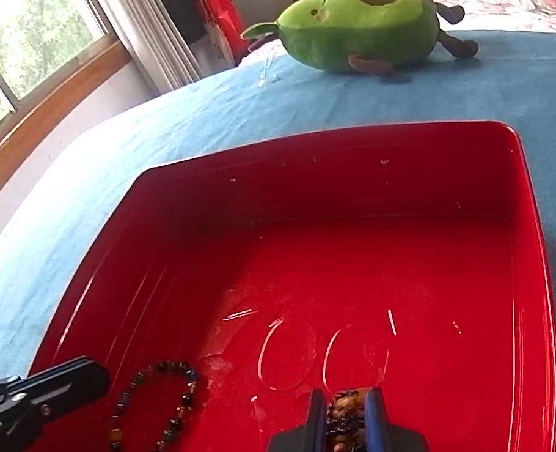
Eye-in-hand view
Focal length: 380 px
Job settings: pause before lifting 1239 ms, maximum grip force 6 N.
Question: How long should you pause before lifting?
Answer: You should pause for 1239 ms before lifting.

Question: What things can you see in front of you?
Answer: Red tray, beaded bracelets, green plush, blue cloth, window, curtain

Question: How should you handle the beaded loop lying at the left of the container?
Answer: Pinch it gently by a few beads and lift slowly so the string isn't strained.

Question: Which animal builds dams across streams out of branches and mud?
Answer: The beaver

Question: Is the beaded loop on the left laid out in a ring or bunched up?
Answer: Laid out in a ring

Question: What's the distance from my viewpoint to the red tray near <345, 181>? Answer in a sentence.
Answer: From where the picture was taken, the red tray near <345, 181> is about 216 millimeters away.

